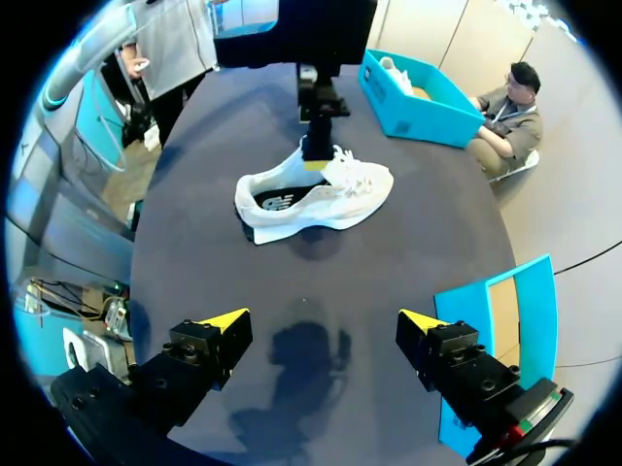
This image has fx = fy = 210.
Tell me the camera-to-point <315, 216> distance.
318mm.
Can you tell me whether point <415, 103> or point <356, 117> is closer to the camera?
Point <415, 103>.
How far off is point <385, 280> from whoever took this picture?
351mm.
